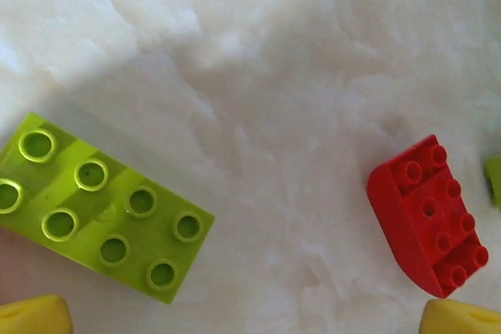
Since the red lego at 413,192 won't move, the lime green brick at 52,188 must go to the right in the image to meet it.
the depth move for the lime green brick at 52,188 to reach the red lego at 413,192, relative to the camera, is farther
